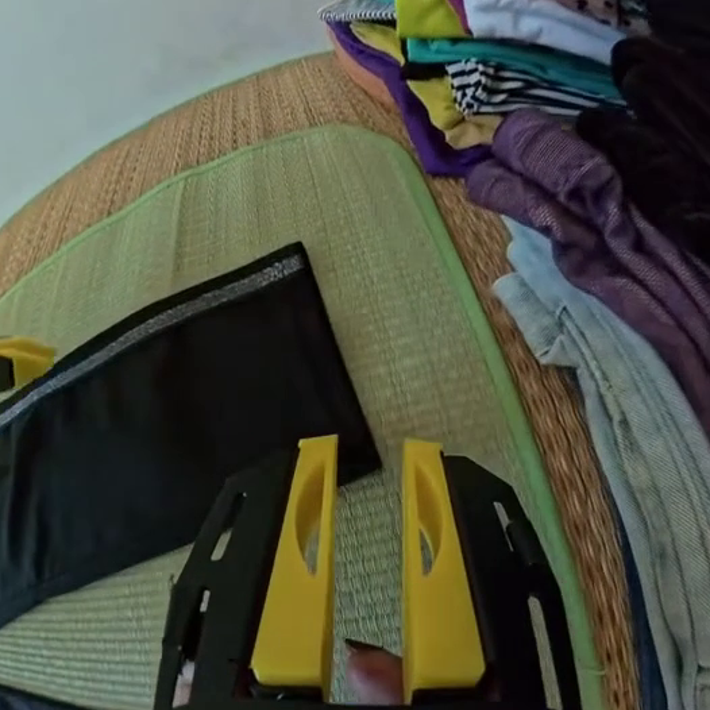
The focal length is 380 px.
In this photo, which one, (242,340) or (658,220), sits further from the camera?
(242,340)

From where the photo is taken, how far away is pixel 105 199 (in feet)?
1.484

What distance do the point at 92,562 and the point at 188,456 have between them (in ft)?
0.377

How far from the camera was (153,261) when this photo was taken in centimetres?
34.2

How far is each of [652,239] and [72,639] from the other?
1.384 feet

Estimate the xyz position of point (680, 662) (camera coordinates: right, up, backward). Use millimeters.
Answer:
(146, -122, -89)

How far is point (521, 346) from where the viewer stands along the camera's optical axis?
0.735 ft

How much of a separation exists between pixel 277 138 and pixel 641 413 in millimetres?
432

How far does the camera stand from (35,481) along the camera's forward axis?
0.841ft

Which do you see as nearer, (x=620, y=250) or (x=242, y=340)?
(x=620, y=250)

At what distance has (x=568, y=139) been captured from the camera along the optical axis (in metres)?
0.131

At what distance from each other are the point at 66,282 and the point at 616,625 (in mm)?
586

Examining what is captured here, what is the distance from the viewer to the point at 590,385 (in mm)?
152

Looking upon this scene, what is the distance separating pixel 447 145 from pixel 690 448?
28.9 centimetres

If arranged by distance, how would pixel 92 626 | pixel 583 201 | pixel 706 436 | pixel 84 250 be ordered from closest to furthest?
pixel 706 436
pixel 583 201
pixel 92 626
pixel 84 250

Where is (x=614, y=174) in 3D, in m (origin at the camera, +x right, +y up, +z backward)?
(0.099, 0.078, -0.125)

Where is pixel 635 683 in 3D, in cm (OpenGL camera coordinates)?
(15.2, -16.2, -11.3)

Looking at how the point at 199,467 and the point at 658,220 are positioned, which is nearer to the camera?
the point at 658,220

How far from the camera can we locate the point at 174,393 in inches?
10.10

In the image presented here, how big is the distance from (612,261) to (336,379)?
0.530 ft

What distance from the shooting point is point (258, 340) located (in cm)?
26.1

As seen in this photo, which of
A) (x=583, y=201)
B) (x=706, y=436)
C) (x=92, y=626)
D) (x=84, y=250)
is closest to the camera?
(x=706, y=436)

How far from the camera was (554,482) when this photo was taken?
179 millimetres
